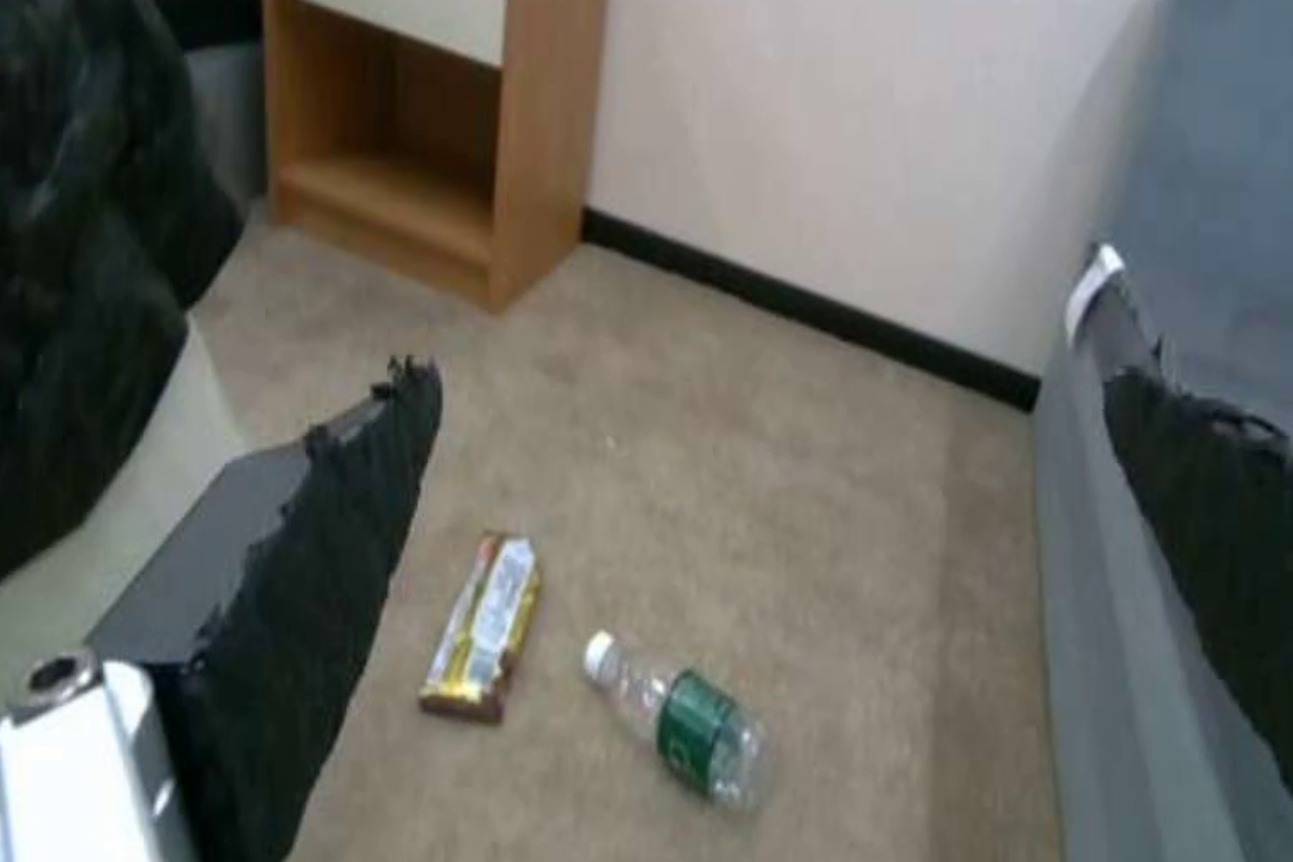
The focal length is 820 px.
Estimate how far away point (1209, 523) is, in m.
0.102
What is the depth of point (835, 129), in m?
1.340
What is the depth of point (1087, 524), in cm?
80.0
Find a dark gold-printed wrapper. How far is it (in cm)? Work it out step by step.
Position in the image: (482, 626)
Endpoints: (456, 713), (516, 535)
Span in the image = sqrt((516 - 456)^2 + (713 - 535)^2) = 188 px
Physical span ≈ 17.6 cm
Distance = focal length * physical span / span in the image = 820 * 17.6 / 188 = 76.8 cm
